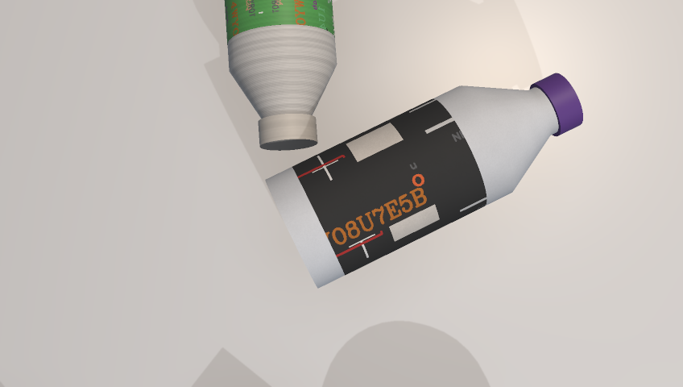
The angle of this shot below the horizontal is 83 deg.
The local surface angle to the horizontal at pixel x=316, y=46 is 41 deg.
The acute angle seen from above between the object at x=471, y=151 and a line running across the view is 26 deg.
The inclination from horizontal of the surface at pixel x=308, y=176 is 39 deg.
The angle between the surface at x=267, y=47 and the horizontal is 12 deg.
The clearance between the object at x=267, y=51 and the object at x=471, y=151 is 0.6 centimetres.
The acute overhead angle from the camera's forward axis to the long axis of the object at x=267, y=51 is 6 deg.
